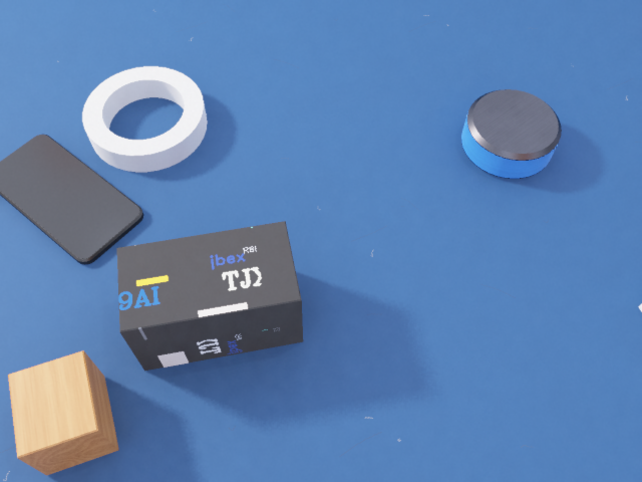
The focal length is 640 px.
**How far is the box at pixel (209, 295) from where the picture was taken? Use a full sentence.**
Judging by eye, the box at pixel (209, 295) is 17.2 in from the camera.

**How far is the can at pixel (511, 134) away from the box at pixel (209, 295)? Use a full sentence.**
The Euclidean distance from the can at pixel (511, 134) to the box at pixel (209, 295) measures 12.2 in.

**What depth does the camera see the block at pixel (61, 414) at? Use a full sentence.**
The block at pixel (61, 414) has a depth from the camera of 16.4 in.

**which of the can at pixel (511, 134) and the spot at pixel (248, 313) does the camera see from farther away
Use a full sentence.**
Of the pair the can at pixel (511, 134) and the spot at pixel (248, 313), the one farther out is the can at pixel (511, 134).

